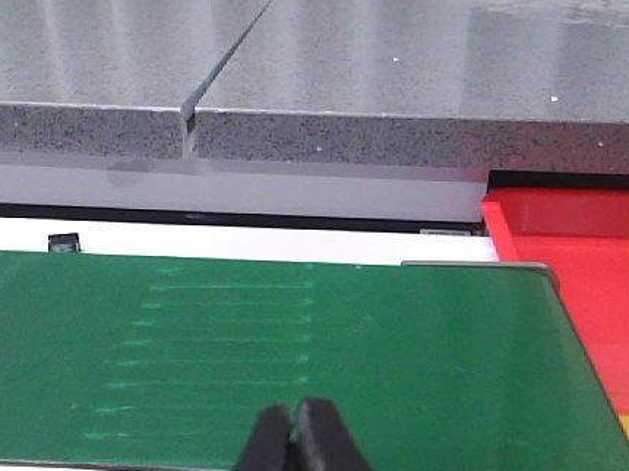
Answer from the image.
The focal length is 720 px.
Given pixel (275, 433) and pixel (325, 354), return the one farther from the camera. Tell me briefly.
It's pixel (325, 354).
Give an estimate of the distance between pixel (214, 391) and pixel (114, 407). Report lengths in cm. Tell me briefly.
Looks like 3.8cm.
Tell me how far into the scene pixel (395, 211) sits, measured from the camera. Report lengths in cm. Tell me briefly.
I'd estimate 56.2cm.
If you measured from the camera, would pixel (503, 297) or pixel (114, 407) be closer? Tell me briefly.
Pixel (114, 407), by the look of it.
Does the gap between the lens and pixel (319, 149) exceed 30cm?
Yes.
